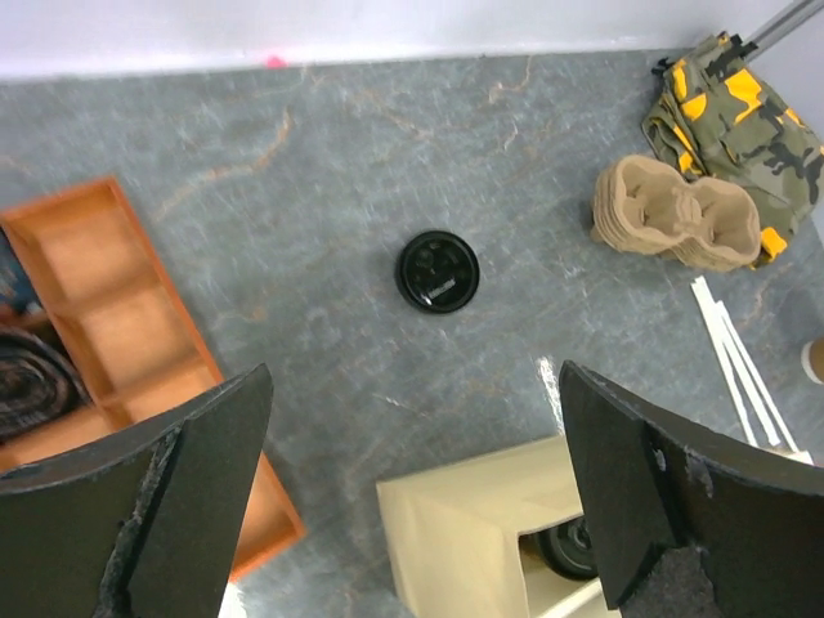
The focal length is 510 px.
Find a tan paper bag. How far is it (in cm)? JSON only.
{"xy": [456, 520], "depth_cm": 30.1}
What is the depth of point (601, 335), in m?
0.610
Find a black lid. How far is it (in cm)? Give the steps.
Pixel: (435, 271)
Edges: (409, 243), (467, 301)
Size in the image = sqrt((467 - 409)**2 + (301 - 243)**2) = 82 px
Real size ~ 8.7 cm
Depth = focal length * real size / size in the image = 510 * 8.7 / 82 = 54.1 cm
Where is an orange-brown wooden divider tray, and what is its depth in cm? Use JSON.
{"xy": [116, 309], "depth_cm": 44.6}
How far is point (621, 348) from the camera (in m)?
0.615
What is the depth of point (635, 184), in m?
0.602
